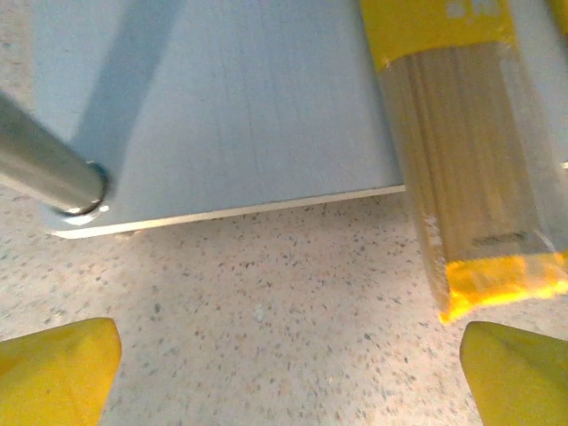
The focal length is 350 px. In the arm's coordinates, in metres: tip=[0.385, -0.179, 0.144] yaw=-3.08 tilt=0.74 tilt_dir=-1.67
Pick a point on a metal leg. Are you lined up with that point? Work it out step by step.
Metal leg: at (44, 169)
Spot straight below the gripper: (259, 317)
Gap right in the picture ≈ -0.083 m
Gap up in the picture ≈ 0.054 m
Picture right, in the arm's axes = (cos(yaw), sin(yaw)) = (cos(-3.08), sin(-3.08)) = (-0.998, -0.062)
Picture up, in the arm's axes = (-sin(yaw), cos(yaw)) = (0.062, -0.998)
Move = gap right × picture right + gap up × picture up = -0.083 × (-0.998, -0.062) + 0.054 × (0.062, -0.998) = (0.086, -0.049) m
Goal = tip + move = (0.385, -0.179) + (0.086, -0.049) = (0.471, -0.228) m
Distance to move = √(0.086² + (-0.049)²) = 0.099 m
Lined up (within 0.02 m)? 0.099 ≥ 0.02, so no
